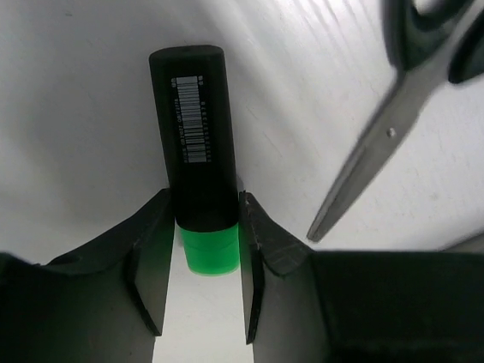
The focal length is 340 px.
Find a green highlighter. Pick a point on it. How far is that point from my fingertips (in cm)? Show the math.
Where the fingertips would meet: pixel (206, 198), depth ≈ 14.9 cm
Green highlighter: pixel (188, 75), depth ≈ 10.8 cm
Forward = object depth - fingertip depth = 10.8 - 14.9 = -4.1 cm
Right of the fingertips ≈ -0.5 cm
Down from the fingertips ≈ -4.4 cm
Distance = sqrt(forward^2 + right^2 + down^2) = sqrt((-4.1)^2 + (-0.5)^2 + (-4.4)^2) = 6.0 cm
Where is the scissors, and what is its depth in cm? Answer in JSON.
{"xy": [427, 51], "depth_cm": 11.4}
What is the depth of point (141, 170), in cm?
14.3
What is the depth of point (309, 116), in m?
0.133
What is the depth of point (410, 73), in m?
0.121
